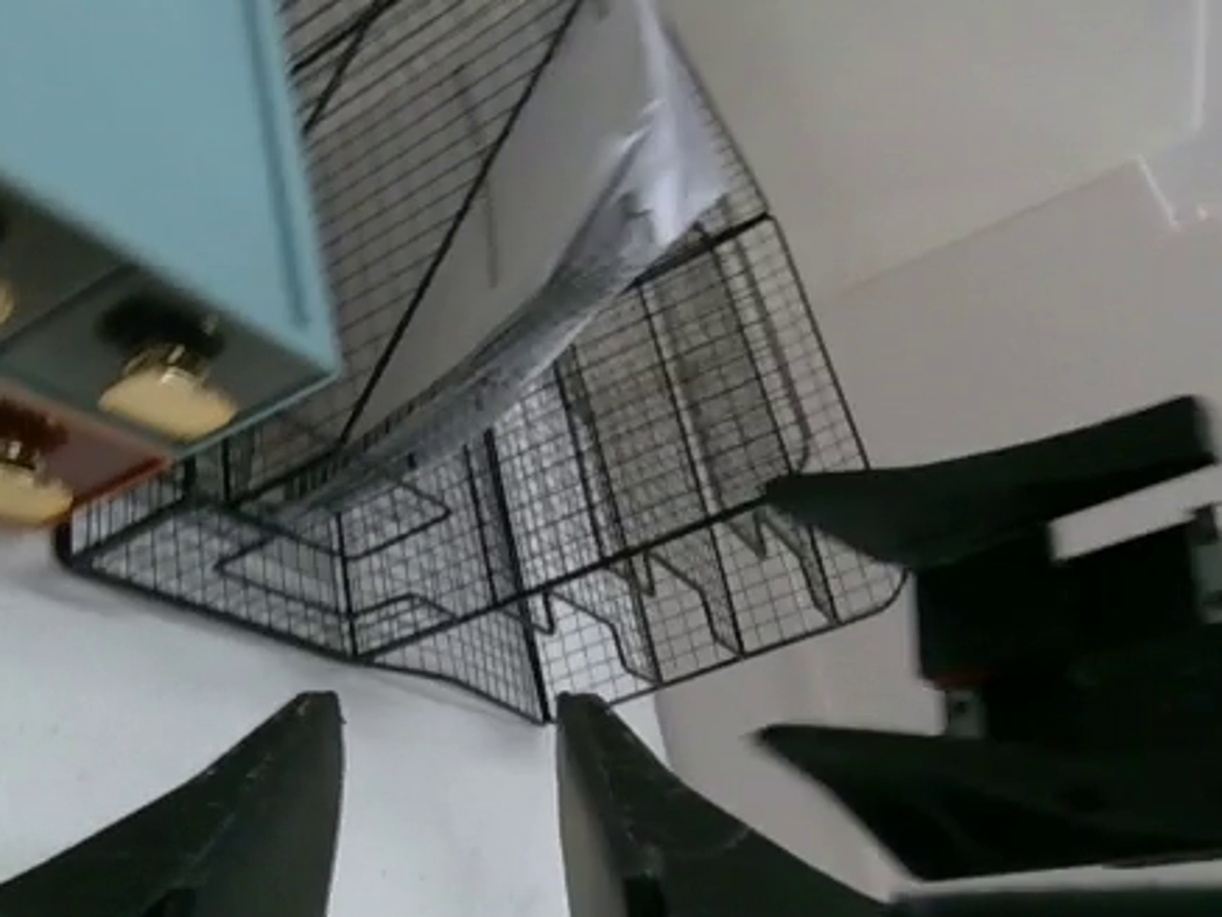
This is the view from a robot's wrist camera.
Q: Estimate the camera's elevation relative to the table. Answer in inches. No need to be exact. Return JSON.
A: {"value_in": 12}
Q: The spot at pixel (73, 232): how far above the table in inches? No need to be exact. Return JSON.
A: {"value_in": 6}
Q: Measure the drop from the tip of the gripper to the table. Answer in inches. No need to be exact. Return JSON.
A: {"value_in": 9}
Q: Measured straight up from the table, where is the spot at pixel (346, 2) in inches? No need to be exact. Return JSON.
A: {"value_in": 4}
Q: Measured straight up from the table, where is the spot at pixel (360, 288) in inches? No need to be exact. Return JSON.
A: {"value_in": 4}
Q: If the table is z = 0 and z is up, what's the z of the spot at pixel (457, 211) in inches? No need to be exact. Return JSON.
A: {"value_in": 6}
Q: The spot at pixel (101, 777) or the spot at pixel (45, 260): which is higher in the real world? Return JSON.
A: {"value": "spot at pixel (45, 260)"}
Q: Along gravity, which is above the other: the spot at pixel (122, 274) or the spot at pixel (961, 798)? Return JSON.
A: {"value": "spot at pixel (961, 798)"}
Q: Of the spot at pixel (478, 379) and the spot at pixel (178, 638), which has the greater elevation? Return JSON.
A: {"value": "spot at pixel (478, 379)"}
